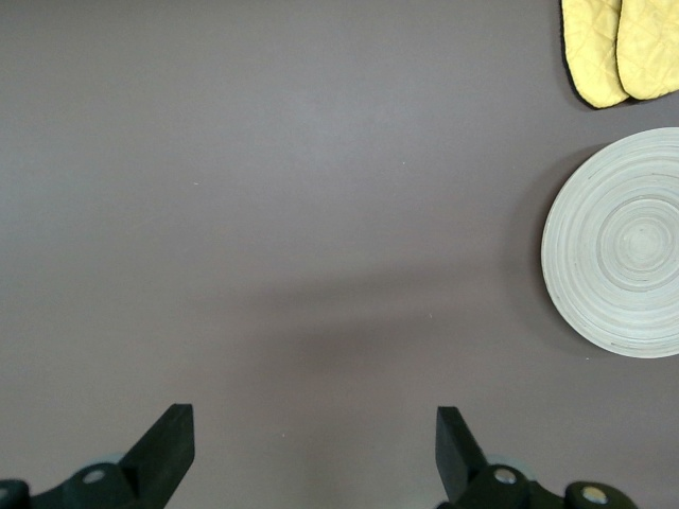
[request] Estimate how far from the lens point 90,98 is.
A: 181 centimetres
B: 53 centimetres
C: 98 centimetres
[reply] B
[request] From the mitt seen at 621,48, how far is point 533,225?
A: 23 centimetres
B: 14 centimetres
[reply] A
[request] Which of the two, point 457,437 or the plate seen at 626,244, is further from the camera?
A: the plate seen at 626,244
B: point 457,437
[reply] A
